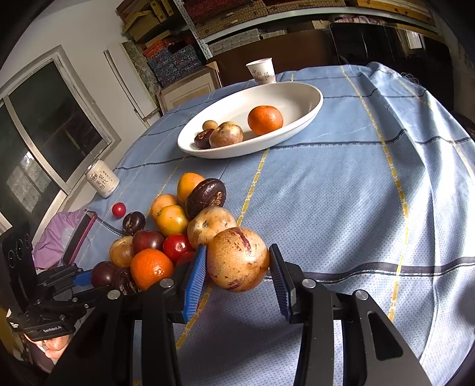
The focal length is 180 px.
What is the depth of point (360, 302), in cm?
5.9
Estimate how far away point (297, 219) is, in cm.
15.6
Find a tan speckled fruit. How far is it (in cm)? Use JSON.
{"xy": [236, 254], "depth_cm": 10.6}
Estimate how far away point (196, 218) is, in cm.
16.3
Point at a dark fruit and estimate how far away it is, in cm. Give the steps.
Position in the image: (210, 192)
Opposite edges: (185, 204), (225, 188)
Apparent size = sqrt((225 - 185)^2 + (204 - 188)^2) = 43 px
True size ≈ 4.3 cm
Depth = focal length * true size / apparent size = 180 * 4.3 / 43 = 18.0 cm
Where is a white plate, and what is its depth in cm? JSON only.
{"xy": [299, 101], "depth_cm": 28.4}
